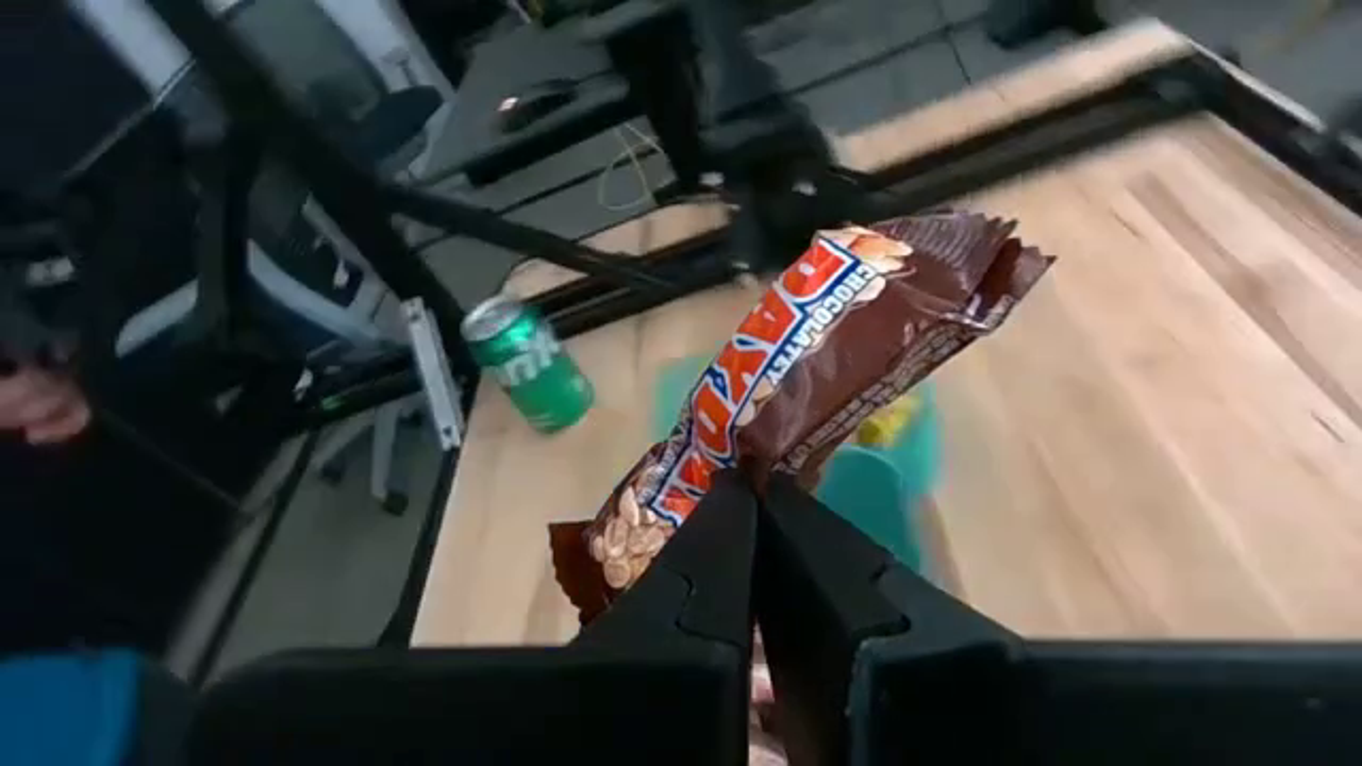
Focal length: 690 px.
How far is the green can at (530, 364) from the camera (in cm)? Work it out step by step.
Physical size ≈ 13.0 cm
Edges: (479, 304), (577, 419)
Size in pixels = sqrt((577 - 479)^2 + (419 - 304)^2) = 151 px
Distance = focal length * physical size / size in pixels = 690 * 13.0 / 151 = 59.4 cm
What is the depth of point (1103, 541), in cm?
38.3
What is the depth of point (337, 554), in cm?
197.4
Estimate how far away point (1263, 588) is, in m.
0.34
